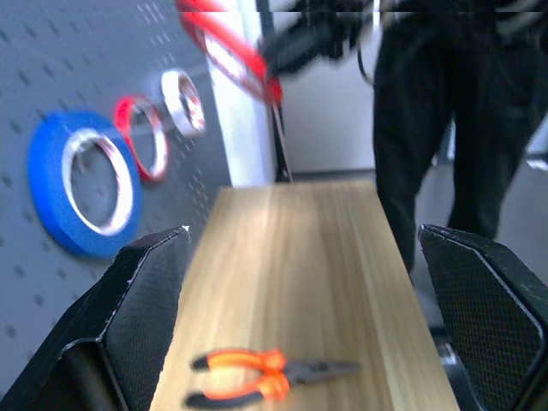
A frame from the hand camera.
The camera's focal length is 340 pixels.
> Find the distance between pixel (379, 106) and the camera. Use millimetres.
~855 mm
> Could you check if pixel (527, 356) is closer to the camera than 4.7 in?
yes
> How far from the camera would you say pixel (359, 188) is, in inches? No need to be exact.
~24 in
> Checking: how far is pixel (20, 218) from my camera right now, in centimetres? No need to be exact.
~21 cm
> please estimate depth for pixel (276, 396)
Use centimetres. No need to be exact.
~30 cm
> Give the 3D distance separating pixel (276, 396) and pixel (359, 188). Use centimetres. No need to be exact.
~40 cm
